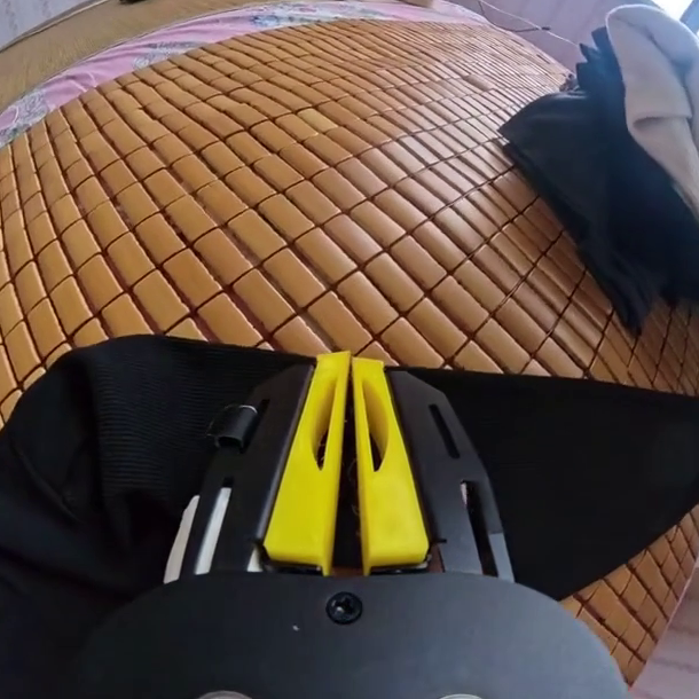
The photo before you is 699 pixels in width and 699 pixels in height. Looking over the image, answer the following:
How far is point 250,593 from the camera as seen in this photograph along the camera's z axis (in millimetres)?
47

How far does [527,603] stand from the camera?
4.3 cm

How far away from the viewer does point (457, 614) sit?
4.3 centimetres

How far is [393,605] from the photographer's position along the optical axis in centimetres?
4.5

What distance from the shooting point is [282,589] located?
1.88 inches

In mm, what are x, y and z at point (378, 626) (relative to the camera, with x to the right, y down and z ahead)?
(5, 46, 42)

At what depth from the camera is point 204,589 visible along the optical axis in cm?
4.6

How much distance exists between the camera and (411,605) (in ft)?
0.148

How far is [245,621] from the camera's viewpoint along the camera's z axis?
4.2cm

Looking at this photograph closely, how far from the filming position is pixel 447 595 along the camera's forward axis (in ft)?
0.151
